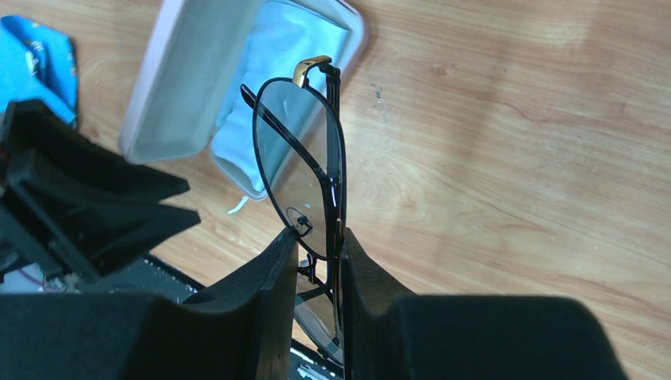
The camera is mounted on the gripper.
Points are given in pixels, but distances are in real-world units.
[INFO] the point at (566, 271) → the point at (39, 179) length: 307 mm
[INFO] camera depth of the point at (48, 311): 32 mm
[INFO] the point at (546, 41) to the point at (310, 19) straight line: 140 mm
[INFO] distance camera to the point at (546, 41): 183 mm
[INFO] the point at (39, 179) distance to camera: 179 mm
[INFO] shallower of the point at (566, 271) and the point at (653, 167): the point at (653, 167)
